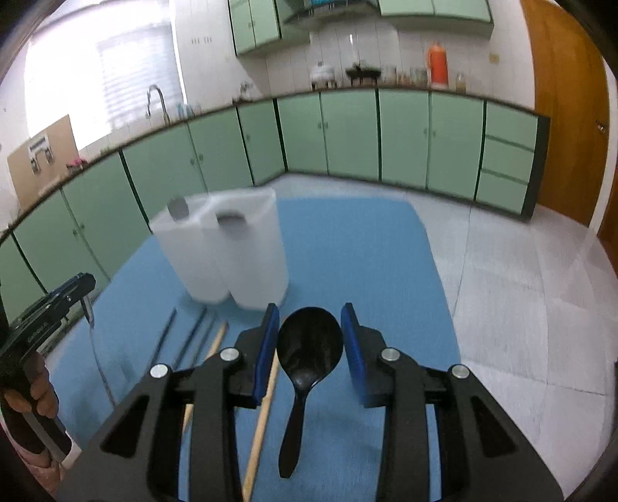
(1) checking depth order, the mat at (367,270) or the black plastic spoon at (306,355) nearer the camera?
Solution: The black plastic spoon
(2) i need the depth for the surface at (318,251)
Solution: Around 349 millimetres
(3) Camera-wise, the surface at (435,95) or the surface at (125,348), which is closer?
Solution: The surface at (125,348)
